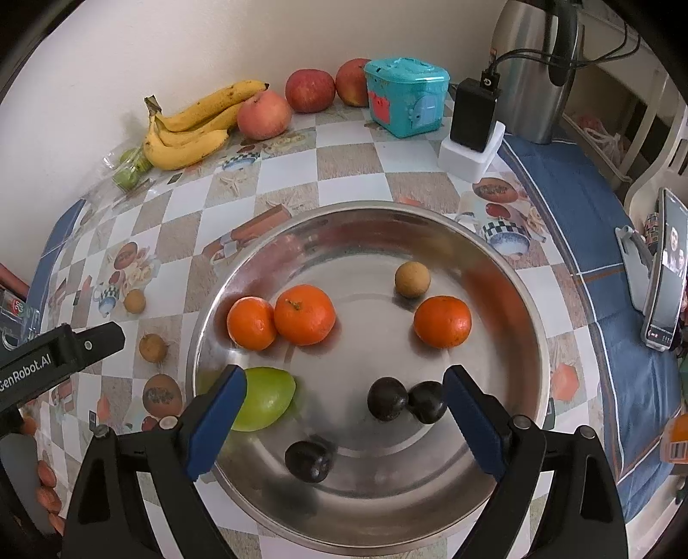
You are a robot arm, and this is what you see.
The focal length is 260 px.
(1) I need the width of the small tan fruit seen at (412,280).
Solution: 1.0 in
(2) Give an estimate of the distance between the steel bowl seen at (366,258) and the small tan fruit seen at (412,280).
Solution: 1.7 in
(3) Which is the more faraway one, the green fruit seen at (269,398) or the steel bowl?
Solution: the steel bowl
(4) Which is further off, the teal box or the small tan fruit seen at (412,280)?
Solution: the teal box
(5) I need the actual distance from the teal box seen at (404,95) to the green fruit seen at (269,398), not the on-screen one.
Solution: 11.7 in
